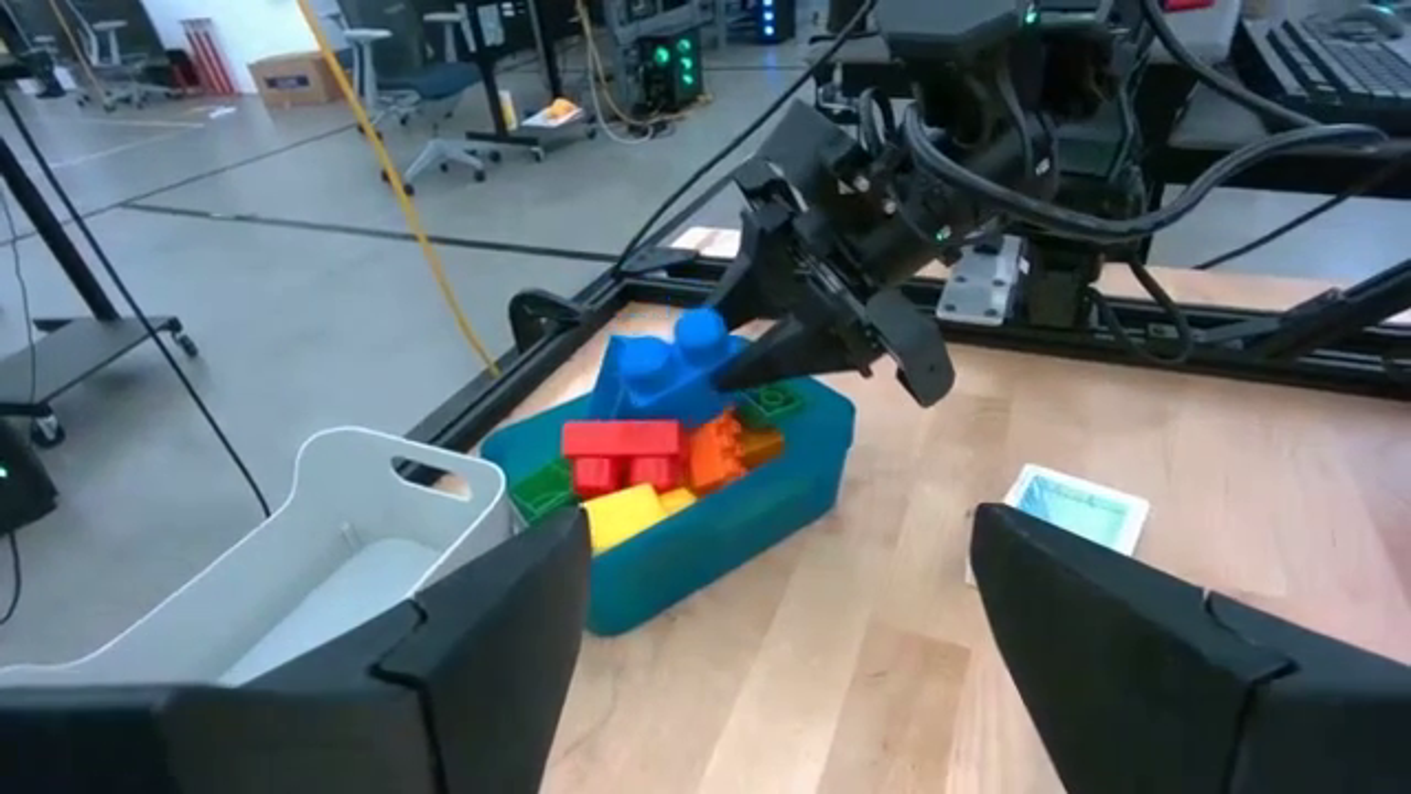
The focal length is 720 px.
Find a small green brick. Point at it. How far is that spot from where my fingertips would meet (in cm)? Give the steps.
Where the fingertips would meet: pixel (777, 529), depth ≈ 11.0 cm
Small green brick: pixel (772, 404), depth ≈ 42.4 cm
Ahead = object depth - fingertip depth = 42.4 - 11.0 = 31.4 cm
Right of the fingertips ≈ 2.6 cm
Down from the fingertips ≈ -1.9 cm
Straight-line distance = √(ahead² + right² + down²) = √(31.4² + 2.6² + (-1.9)²) = 31.6 cm
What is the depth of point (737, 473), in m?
0.386
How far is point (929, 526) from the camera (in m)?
0.406
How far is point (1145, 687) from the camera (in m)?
0.070
